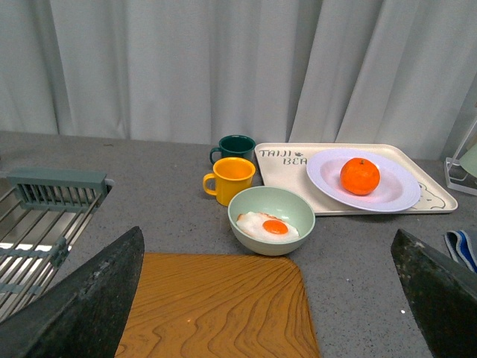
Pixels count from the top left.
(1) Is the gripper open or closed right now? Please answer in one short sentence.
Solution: The gripper is open.
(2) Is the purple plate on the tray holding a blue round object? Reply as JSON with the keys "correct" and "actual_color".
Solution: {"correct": false, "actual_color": "orange"}
(3) What translation of the gripper, in its own frame, lands the fingertips on the wooden board at pixel [217, 306]? Use centimeters.
Solution: Left by 3.6 centimetres, then down by 25.0 centimetres, then forward by 16.4 centimetres.
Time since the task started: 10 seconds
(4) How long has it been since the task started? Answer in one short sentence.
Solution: It has been 10 seconds since the task started.
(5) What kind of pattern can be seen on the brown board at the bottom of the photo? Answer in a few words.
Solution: Streaky wood grain
